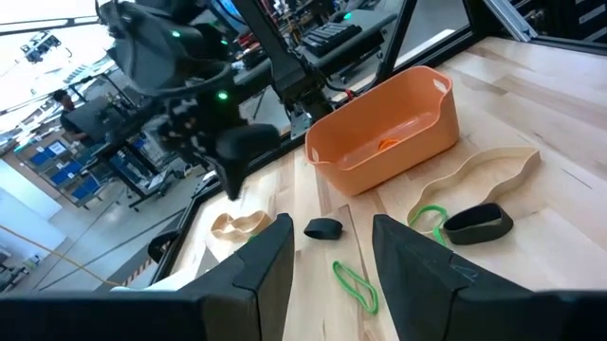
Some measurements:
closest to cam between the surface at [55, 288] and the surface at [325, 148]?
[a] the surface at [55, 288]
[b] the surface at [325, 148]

[b] the surface at [325, 148]

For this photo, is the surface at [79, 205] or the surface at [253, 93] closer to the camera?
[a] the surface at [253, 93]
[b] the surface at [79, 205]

[a] the surface at [253, 93]

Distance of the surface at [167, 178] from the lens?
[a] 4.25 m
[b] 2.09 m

[a] 4.25 m

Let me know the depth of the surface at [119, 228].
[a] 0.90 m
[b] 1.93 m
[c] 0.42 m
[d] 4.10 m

[d] 4.10 m

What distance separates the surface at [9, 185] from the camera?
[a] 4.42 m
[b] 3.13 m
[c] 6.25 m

[a] 4.42 m

